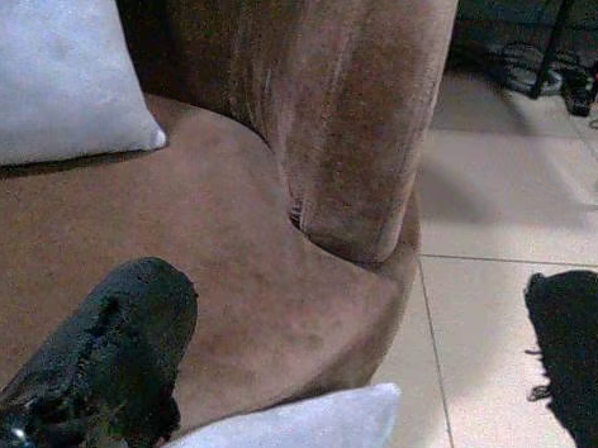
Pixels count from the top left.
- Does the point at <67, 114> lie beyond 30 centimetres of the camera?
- yes
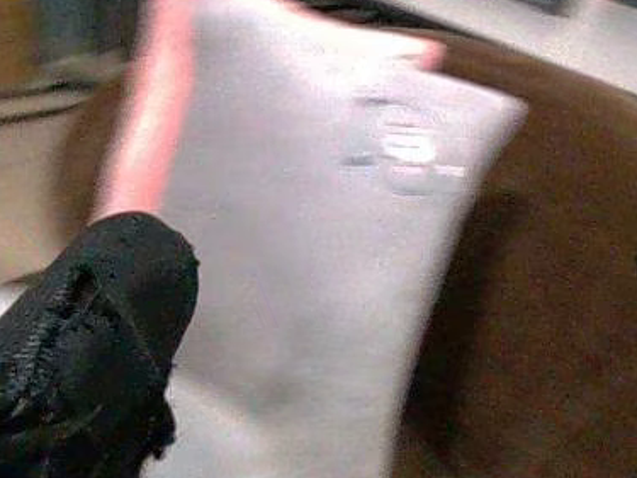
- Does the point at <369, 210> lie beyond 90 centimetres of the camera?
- no
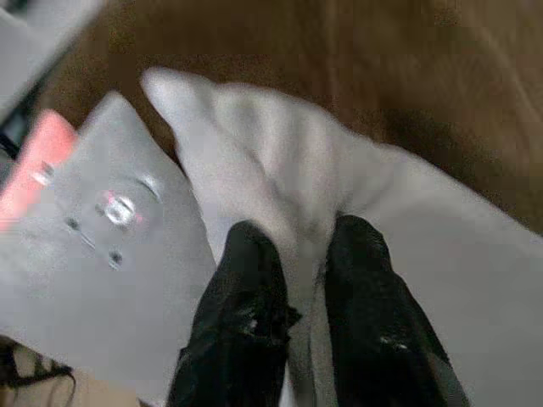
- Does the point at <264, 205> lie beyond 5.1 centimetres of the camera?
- yes
